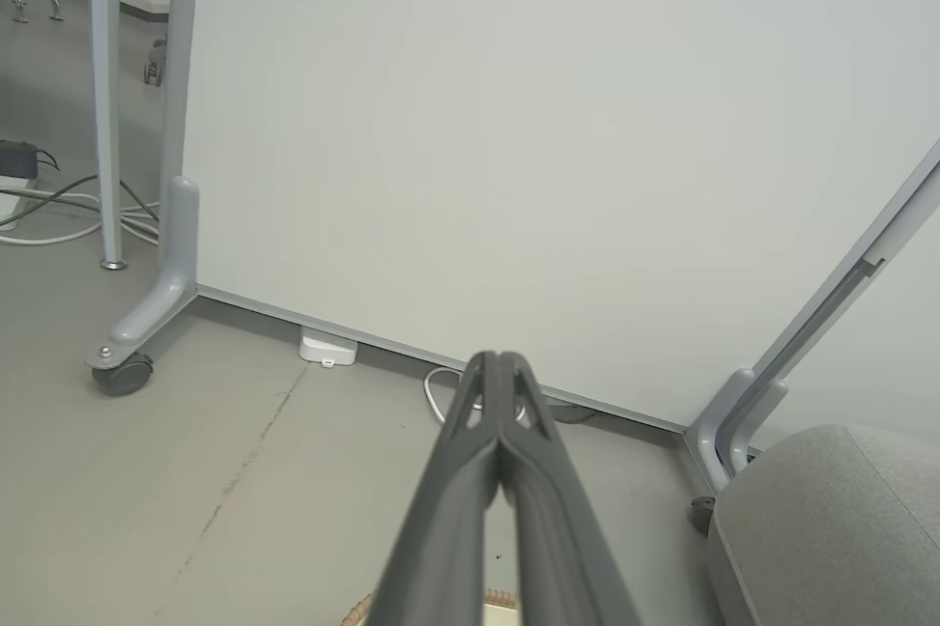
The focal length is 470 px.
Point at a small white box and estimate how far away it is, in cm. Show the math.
Pixel: (325, 349)
Edges: (300, 342), (355, 358)
Span in pixels = sqrt((355 - 300)^2 + (358 - 342)^2) = 57 px
Actual span: about 9.2 cm
Depth = focal length * actual span / span in pixels = 470 * 9.2 / 57 = 75.9 cm
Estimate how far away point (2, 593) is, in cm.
40.5
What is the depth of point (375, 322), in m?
0.776
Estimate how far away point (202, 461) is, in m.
0.585
